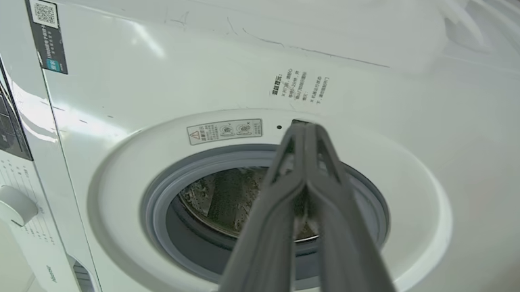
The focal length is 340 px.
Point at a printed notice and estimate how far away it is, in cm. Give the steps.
Pixel: (299, 86)
Endpoints: (274, 79), (326, 91)
Span in pixels = √((326 − 274)² + (91 − 79)²) = 53 px
True span ≈ 4.8 cm
Distance = focal length × true span / span in pixels = 340 × 4.8 / 53 = 30.8 cm
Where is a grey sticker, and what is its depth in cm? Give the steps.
Pixel: (245, 128)
Endpoints: (188, 135), (261, 126)
Span in pixels = √((261 − 188)² + (135 − 126)²) = 74 px
True span ≈ 8.0 cm
Distance = focal length × true span / span in pixels = 340 × 8.0 / 74 = 36.8 cm
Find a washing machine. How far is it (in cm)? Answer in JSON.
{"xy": [146, 32], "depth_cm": 26.7}
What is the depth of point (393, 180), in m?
0.403
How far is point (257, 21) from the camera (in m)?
0.300
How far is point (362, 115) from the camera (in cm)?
31.7
